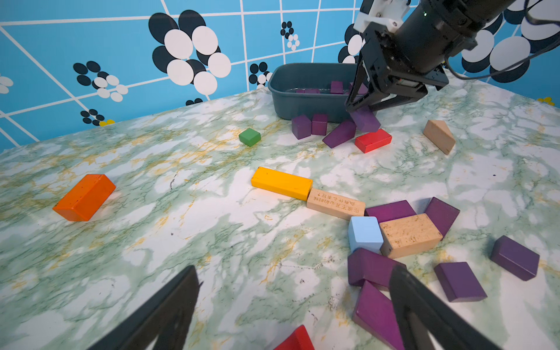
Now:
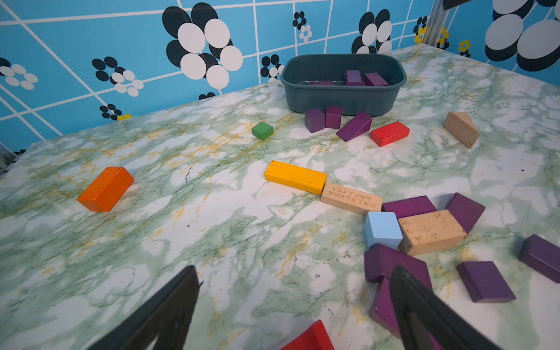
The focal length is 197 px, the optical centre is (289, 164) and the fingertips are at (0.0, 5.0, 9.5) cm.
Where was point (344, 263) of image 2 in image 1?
[328, 267]
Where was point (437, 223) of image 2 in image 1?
[415, 227]
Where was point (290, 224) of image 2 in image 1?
[276, 230]
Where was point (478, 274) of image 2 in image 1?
[453, 275]
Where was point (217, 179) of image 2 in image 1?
[203, 186]
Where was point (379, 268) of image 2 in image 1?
[361, 271]
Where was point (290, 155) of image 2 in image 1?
[277, 161]
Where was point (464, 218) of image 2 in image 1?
[440, 221]
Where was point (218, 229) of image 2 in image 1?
[203, 236]
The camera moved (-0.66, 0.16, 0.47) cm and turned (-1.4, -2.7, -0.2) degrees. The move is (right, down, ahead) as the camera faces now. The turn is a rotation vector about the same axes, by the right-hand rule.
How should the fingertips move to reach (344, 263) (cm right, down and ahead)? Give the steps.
Same point in image 1: (328, 267)
Lens distortion: small
Without the rotation = (328, 267) rotated by (1.4, 2.7, 0.2) degrees = (337, 262)
Disparity in x = 337 - 344 = -7 px, too small to triangulate
Estimated depth ~ 22.0 cm
Right of the camera ~ 6.2 cm
Down from the camera ~ 10.4 cm
Offset = (right, down, depth) - fingertips = (6.2, 10.4, 22.0) - (0.0, 5.0, 9.5) = (6.2, 5.4, 12.5) cm
Would the fingertips close on that exact spot? no
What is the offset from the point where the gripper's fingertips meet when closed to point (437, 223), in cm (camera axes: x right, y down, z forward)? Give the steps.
Same point in image 1: (415, 227)
Lens distortion: small, but non-square pixels can throw off triangulation
Estimated depth ~ 21.4 cm
Right of the camera ~ 16.1 cm
Down from the camera ~ 6.1 cm
Offset = (right, down, depth) - fingertips = (16.1, 6.1, 21.4) - (0.0, 5.0, 9.5) = (16.1, 1.1, 11.9) cm
Would the fingertips close on that exact spot? no
